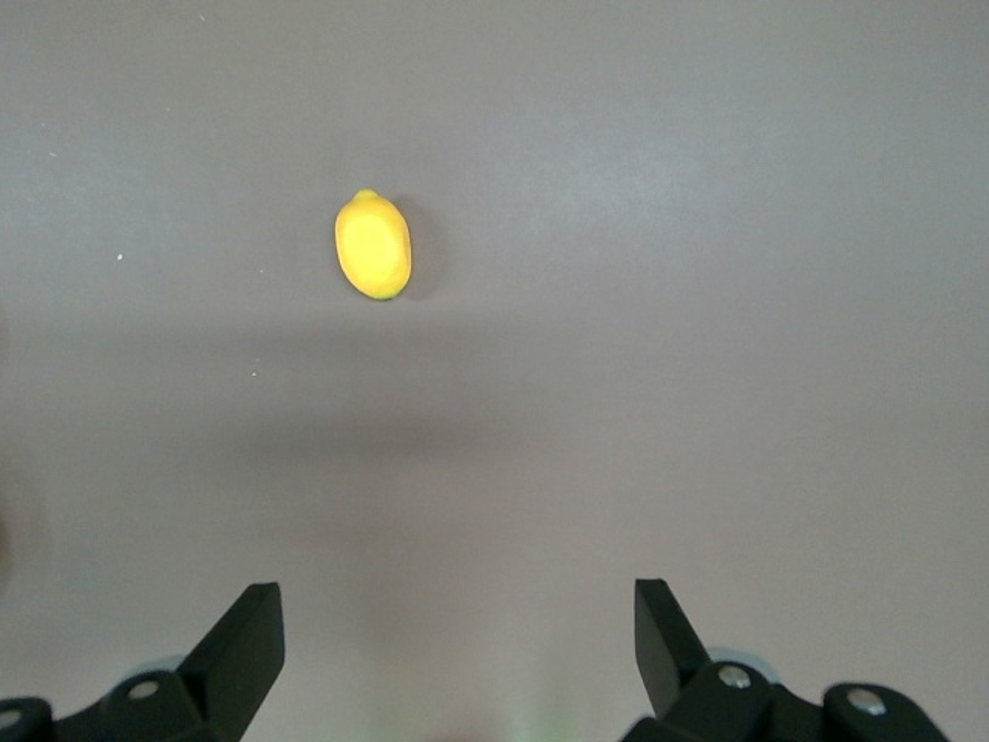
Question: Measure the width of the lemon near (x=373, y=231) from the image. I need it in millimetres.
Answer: 59mm

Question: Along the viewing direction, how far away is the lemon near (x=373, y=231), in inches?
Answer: 19.0in

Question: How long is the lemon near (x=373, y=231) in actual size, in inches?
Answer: 3.4in

